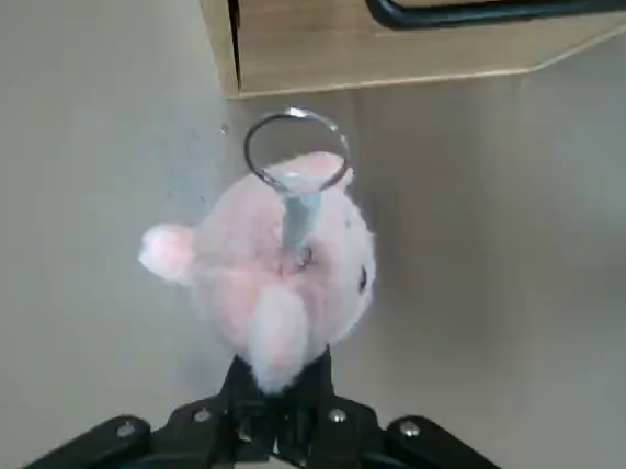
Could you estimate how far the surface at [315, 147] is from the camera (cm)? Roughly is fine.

44 centimeters

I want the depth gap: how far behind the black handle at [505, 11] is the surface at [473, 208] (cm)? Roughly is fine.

28 centimeters

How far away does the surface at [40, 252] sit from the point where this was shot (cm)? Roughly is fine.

41 centimeters

